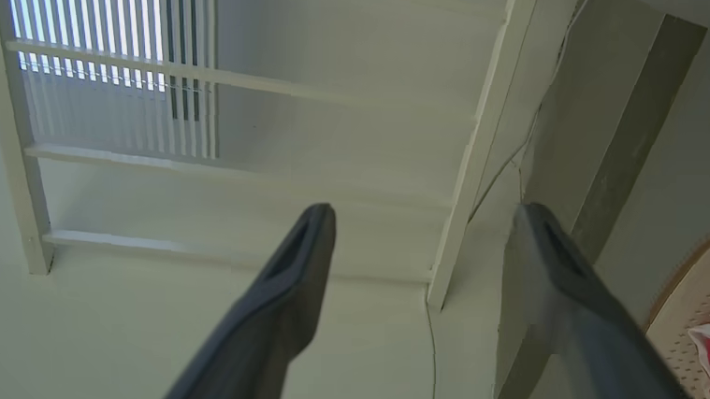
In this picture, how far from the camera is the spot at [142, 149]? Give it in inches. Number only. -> 41.3
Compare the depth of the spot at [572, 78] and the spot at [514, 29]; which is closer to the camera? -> spot at [514, 29]
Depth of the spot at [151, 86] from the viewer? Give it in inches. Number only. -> 37.8
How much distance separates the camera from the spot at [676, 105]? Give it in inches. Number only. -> 25.2
